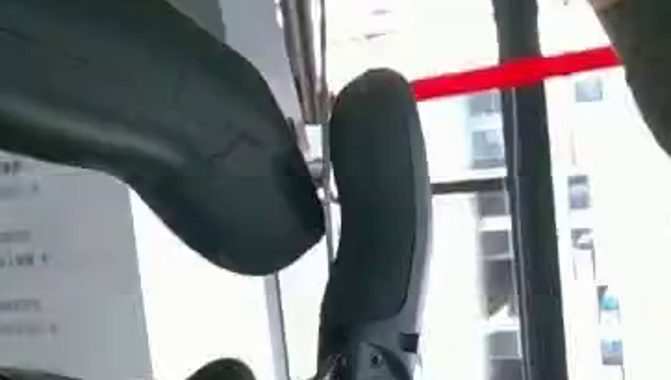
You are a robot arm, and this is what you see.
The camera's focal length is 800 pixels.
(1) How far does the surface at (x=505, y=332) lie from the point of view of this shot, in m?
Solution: It's about 3.302 meters away.
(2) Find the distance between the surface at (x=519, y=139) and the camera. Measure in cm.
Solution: I'd say 323.8 centimeters.
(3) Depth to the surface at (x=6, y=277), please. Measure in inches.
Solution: About 122.5 inches.
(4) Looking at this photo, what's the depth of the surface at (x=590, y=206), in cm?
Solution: 318.8 centimeters.
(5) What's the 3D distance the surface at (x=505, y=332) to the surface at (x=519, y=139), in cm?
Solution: About 79.7 centimeters, straight-line.
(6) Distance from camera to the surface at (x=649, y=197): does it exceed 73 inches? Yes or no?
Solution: yes
